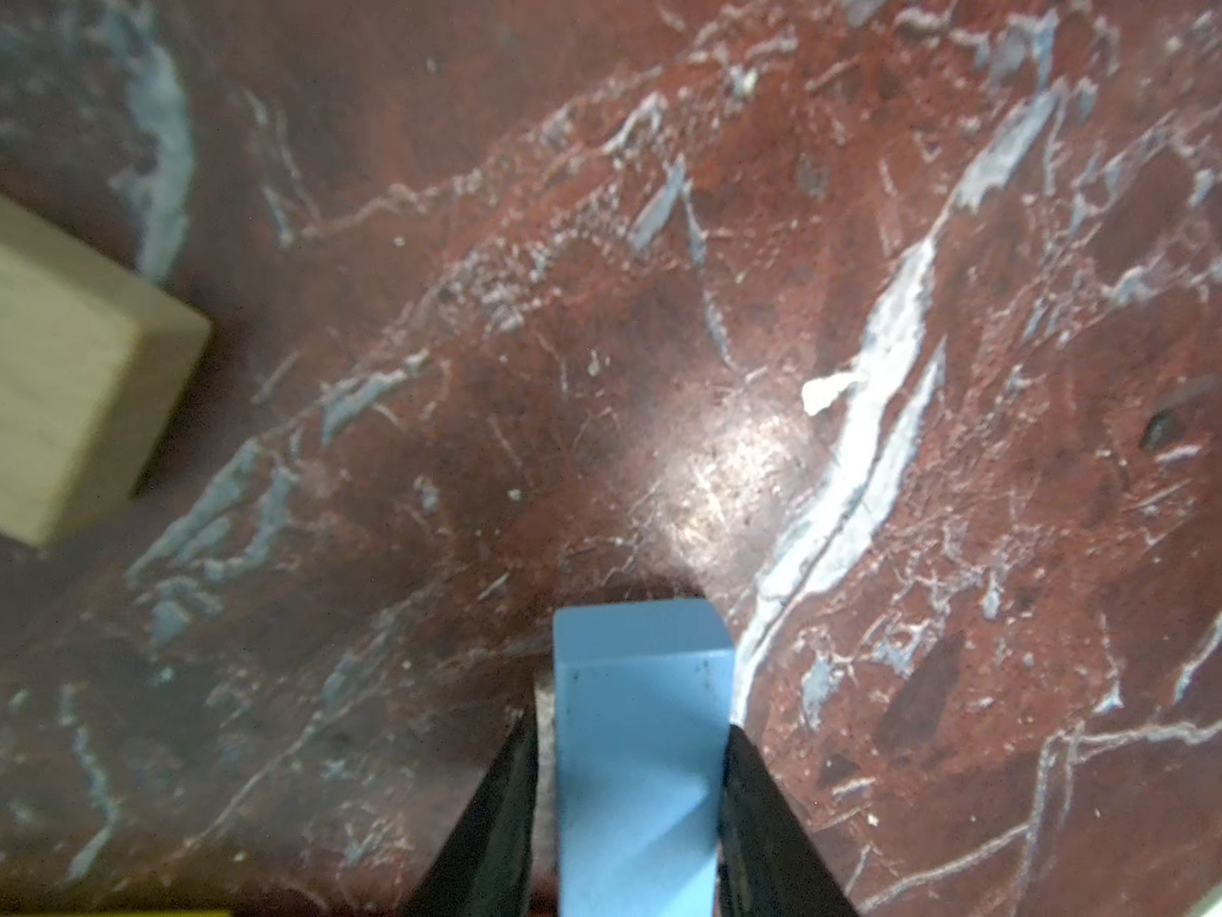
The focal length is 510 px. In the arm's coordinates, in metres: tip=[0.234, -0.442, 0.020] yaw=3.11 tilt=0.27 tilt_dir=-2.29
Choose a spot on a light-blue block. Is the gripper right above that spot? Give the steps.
Light-blue block: at (642, 657)
Where the gripper would land: (624, 747)
Error right in the picture ≈ 0.000 m
Error up in the picture ≈ 0.025 m
Picture right, in the arm's axes = (cos(yaw), sin(yaw)) = (cos(3.11), sin(3.11)) = (-1.000, 0.032)
Picture up, in the arm's axes = (-sin(yaw), cos(yaw)) = (-0.032, -1.000)
Move = error right × picture right + error up × picture up = 0.000 × (-1.000, 0.032) + 0.025 × (-0.032, -1.000) = (-0.001, -0.025) m
Goal = tip + move = (0.234, -0.442) + (-0.001, -0.025) = (0.233, -0.467) m
Distance to move = √((-0.001)² + (-0.025)²) = 0.025 m
Lined up (within 0.02 m)? 0.025 ≥ 0.02, so no
